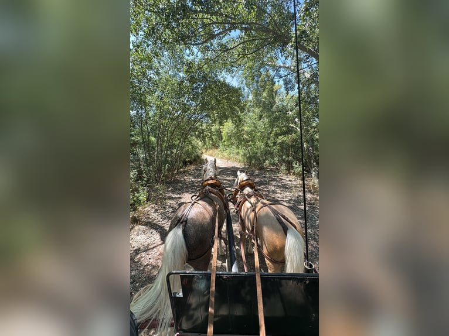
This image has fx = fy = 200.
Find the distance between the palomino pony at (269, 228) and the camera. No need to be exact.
8 ft
